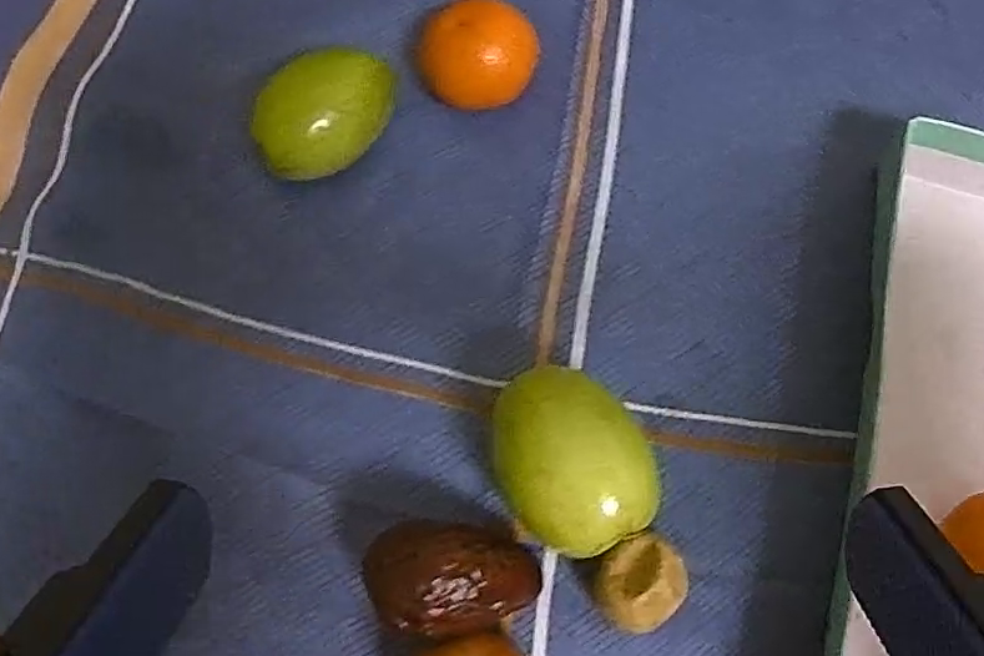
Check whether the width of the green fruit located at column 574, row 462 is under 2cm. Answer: No.
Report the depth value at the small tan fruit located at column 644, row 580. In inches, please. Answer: The small tan fruit located at column 644, row 580 appears at a camera distance of 7.1in.
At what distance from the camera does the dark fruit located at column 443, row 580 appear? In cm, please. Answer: In camera coordinates, the dark fruit located at column 443, row 580 has a depth of 17.3cm.
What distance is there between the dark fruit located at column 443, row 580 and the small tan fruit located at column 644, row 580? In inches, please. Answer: The 3D distance between the dark fruit located at column 443, row 580 and the small tan fruit located at column 644, row 580 comes to 2.0in.
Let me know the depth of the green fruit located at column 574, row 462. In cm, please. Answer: From where the picture was taken, the green fruit located at column 574, row 462 is about 17.8cm away.
